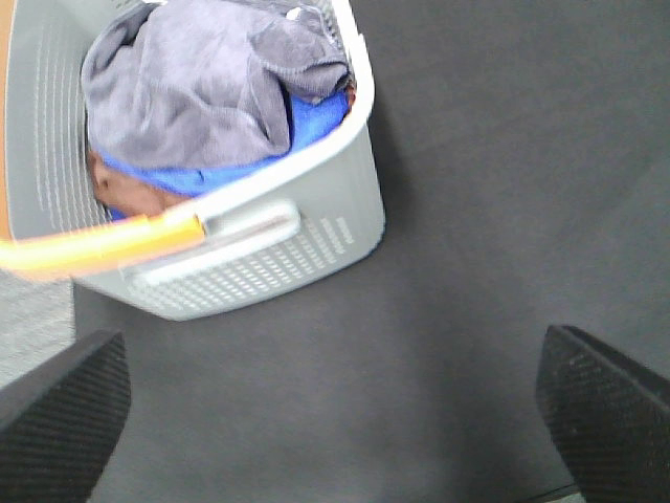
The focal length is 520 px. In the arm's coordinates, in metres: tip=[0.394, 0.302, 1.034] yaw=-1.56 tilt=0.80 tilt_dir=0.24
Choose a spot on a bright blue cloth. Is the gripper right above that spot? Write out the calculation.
Bright blue cloth: at (315, 121)
Going straight down, the gripper lands at: (414, 427)
Gap right in the image ~ -0.068 m
Gap up in the image ~ 0.246 m
Image right, in the arm's axes = (cos(yaw), sin(yaw)) = (cos(-1.56), sin(-1.56)) = (0.011, -1.000)
Image up, in the arm's axes = (-sin(yaw), cos(yaw)) = (1.000, 0.011)
Move = gap right * image right + gap up * image up = -0.068 * (0.011, -1.000) + 0.246 * (1.000, 0.011) = (0.245, 0.071) m
Target = tip + move = (0.394, 0.302) + (0.245, 0.071) = (0.639, 0.373) m
Distance to move = sqrt(0.245**2 + 0.071**2) = 0.255 m
Lined up (within 0.02 m)? 0.255 >= 0.02, so no
